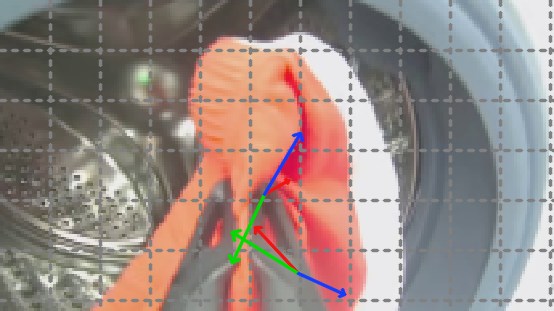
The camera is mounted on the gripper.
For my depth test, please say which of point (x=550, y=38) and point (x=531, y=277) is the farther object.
point (x=531, y=277)
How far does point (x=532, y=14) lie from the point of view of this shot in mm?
168
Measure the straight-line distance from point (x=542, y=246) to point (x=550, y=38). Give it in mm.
119
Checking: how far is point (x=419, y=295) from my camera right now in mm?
286
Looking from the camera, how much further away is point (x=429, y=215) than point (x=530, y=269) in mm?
41
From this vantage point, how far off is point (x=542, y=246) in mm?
236
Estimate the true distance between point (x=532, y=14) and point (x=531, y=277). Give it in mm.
153
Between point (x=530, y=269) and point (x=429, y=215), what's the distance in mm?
64
